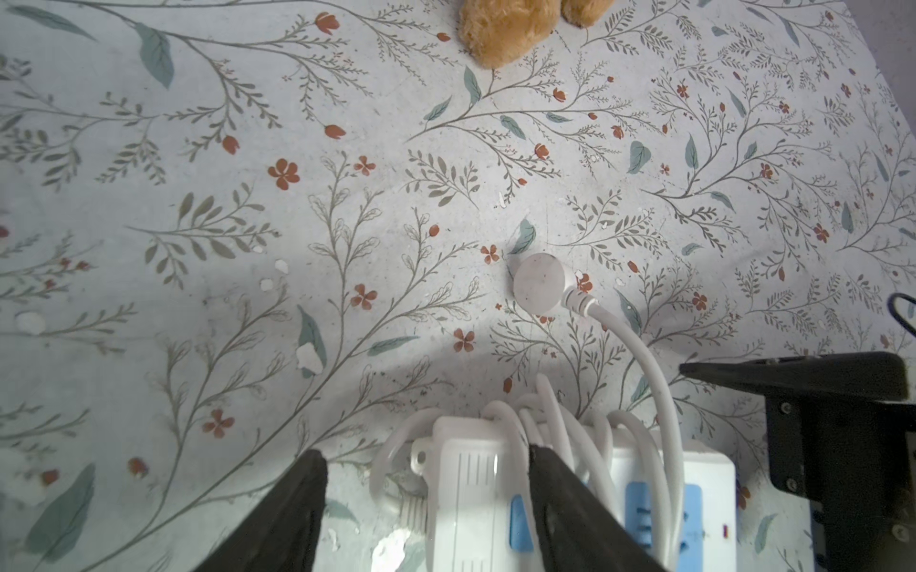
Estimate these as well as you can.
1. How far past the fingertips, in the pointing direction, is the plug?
106 millimeters
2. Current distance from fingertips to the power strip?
47 millimeters
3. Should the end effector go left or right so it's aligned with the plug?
right
